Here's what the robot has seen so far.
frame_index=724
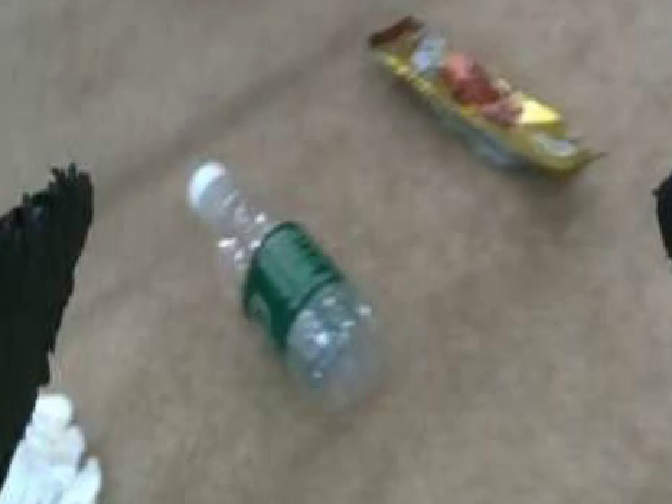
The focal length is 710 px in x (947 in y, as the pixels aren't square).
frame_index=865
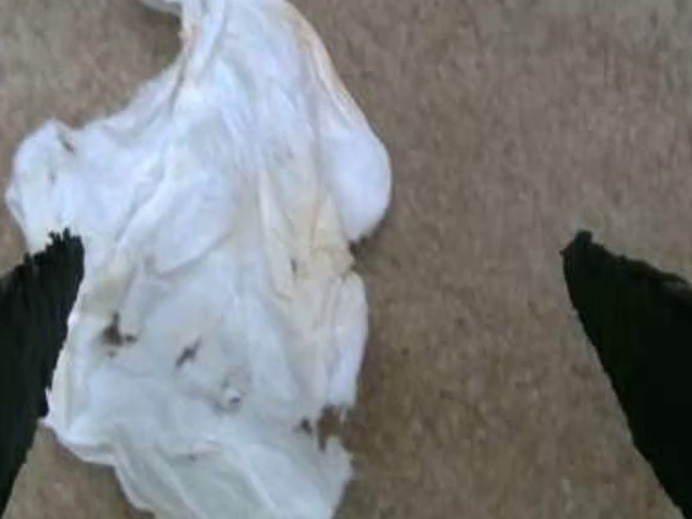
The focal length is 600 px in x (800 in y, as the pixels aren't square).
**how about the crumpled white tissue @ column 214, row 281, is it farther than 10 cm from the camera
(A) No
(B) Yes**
B

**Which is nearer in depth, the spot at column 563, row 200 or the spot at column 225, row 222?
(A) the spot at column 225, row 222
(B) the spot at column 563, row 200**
A

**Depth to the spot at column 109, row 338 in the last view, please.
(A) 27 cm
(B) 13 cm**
B

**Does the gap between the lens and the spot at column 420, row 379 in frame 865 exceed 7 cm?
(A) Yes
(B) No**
A

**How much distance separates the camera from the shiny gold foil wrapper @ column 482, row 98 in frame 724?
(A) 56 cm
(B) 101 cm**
A

